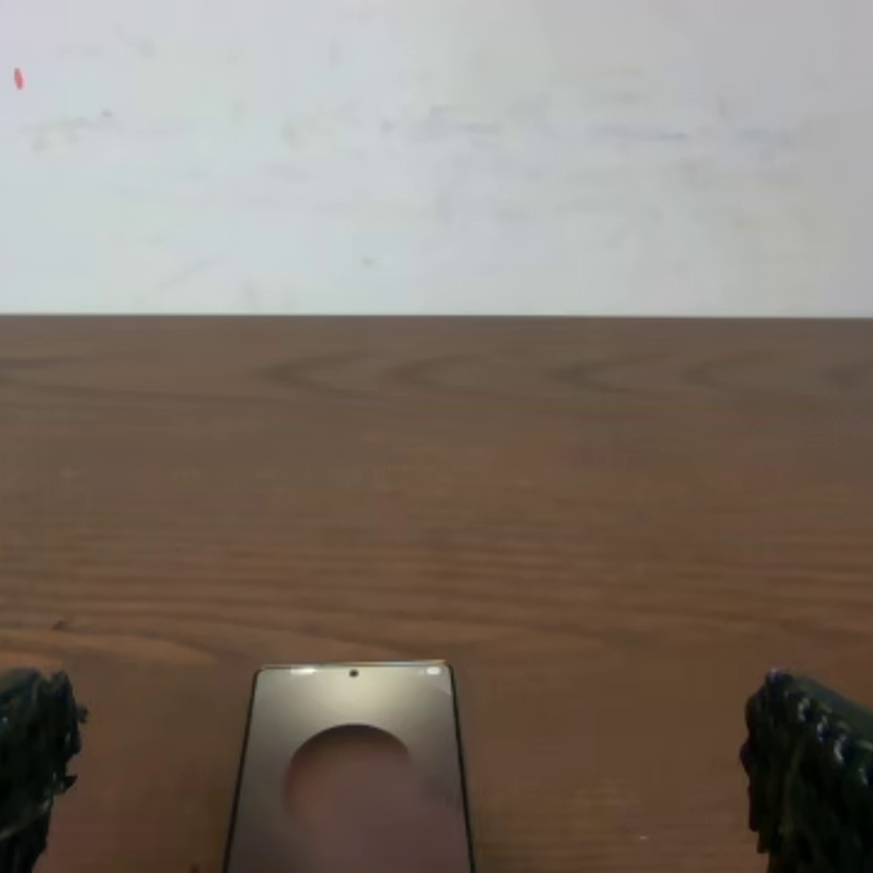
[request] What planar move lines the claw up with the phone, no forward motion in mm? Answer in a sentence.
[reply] The move is 20 millimetres to the left and 149 millimetres down.
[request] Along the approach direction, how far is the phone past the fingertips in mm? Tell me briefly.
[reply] Roughly 113 millimetres ahead of the tips.
